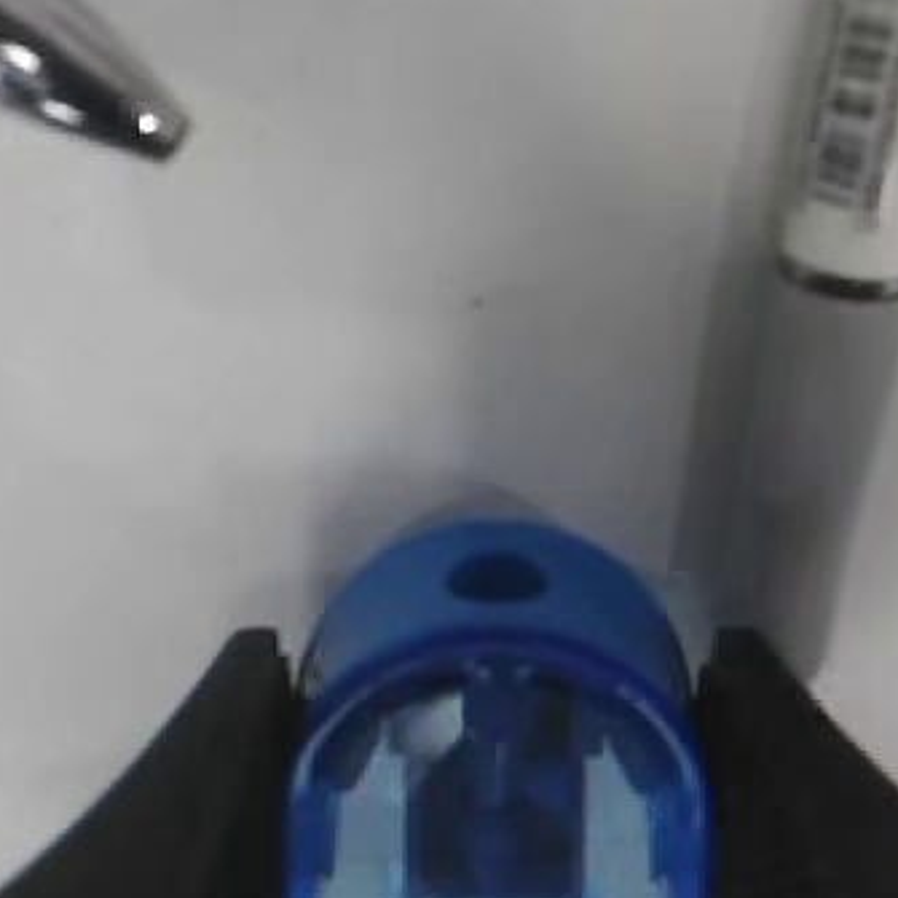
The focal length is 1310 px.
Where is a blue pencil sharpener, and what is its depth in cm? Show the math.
Pixel: (499, 805)
Endpoints: (298, 755), (698, 755)
Apparent size = 698 - 298 = 400 px
Real size: about 3.1 cm
Depth = focal length * real size / apparent size = 1310 * 3.1 / 400 = 10.2 cm
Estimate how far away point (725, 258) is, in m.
0.113
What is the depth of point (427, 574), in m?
0.109
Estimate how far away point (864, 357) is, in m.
0.107
